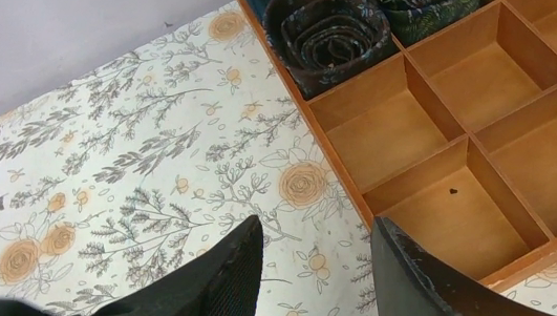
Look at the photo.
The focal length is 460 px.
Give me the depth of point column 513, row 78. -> 344 mm
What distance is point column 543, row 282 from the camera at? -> 277 mm
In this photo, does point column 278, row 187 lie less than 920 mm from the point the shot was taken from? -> yep
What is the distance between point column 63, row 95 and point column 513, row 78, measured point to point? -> 438 mm
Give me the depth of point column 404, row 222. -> 319 mm
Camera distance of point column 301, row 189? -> 362 mm
